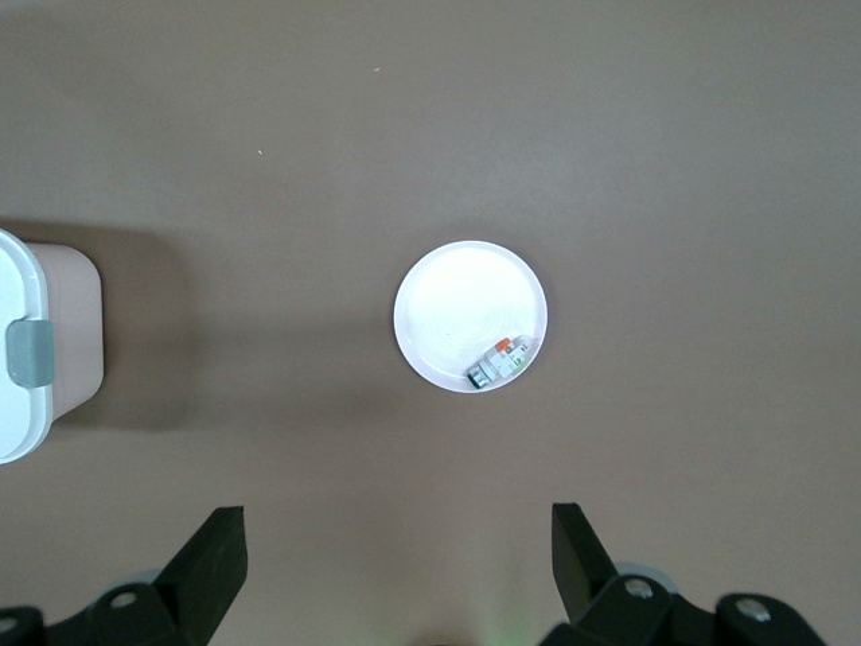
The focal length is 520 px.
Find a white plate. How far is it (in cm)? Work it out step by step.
Pixel: (471, 295)
Endpoints: (394, 316), (546, 316)
Size in pixels = 546 − 394 = 152 px
True size ≈ 18.3 cm
Depth = focal length × true size ÷ size in pixels = 520 × 18.3 ÷ 152 = 62.6 cm
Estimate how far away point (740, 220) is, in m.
0.623
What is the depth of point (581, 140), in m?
0.610
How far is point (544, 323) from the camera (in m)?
0.631
